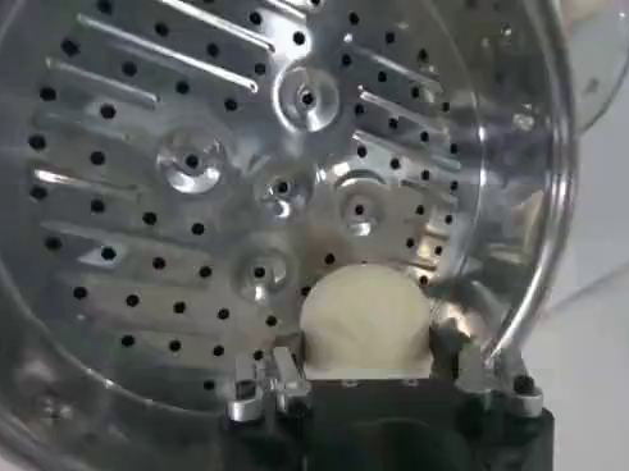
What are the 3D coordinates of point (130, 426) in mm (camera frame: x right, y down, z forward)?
(-92, 96, 218)

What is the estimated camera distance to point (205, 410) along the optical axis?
0.25 meters

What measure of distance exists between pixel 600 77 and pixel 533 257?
38.7 cm

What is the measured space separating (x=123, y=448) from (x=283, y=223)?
0.443ft

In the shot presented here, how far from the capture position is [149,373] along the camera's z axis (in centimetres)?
24.0

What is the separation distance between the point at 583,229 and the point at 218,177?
511 mm

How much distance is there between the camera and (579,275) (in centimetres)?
54.7

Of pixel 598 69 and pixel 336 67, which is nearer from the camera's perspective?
pixel 336 67

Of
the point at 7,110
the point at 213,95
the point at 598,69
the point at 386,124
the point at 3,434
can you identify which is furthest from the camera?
the point at 598,69

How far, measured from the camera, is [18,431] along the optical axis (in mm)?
163

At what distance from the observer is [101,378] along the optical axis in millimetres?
231

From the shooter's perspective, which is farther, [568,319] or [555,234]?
[568,319]

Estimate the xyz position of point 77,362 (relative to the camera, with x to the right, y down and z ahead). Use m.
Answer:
(-0.121, 0.065, 0.226)

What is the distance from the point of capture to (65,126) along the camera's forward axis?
0.673 ft

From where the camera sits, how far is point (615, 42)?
48.7cm

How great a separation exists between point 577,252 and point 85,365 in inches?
22.27

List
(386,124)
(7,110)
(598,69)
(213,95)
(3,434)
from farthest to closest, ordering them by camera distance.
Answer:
(598,69)
(386,124)
(213,95)
(7,110)
(3,434)

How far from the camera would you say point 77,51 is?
0.659 ft

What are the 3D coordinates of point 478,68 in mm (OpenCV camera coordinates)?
(101, -102, 253)

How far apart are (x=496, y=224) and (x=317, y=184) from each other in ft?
0.40

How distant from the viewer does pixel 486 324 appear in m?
0.26

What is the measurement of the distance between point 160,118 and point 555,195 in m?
0.22

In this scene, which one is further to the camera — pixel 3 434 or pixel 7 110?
pixel 7 110
